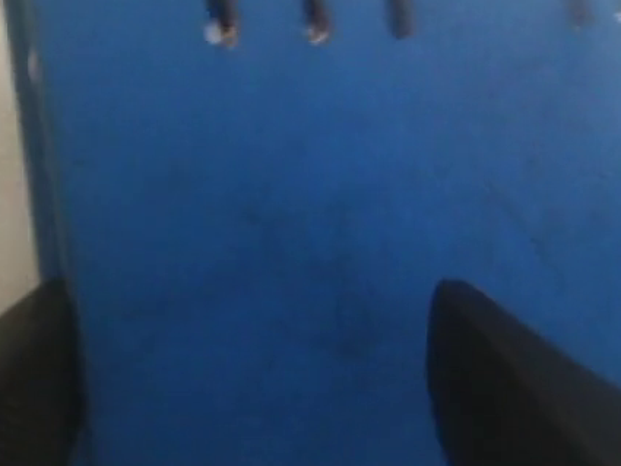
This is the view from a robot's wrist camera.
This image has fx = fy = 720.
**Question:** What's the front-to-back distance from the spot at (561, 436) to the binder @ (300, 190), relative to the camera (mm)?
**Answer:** Around 53 mm deeper.

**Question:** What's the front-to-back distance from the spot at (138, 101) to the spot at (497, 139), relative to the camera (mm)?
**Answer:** Around 38 mm deeper.

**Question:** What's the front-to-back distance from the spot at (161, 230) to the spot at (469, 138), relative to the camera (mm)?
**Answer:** Around 33 mm deeper.

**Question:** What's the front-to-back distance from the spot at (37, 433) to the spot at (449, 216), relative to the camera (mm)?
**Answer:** Around 52 mm deeper.

